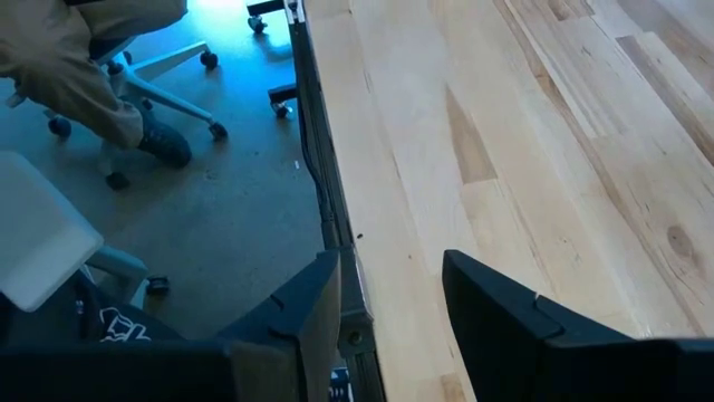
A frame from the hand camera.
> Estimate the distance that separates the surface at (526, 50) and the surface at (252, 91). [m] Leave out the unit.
1.190
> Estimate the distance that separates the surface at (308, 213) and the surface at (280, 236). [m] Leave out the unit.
0.110
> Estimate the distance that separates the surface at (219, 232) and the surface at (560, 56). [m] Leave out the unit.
1.029
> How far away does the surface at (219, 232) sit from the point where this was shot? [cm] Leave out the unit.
112.4
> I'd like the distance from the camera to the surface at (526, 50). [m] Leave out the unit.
0.377
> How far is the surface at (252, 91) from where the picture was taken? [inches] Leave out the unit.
54.1
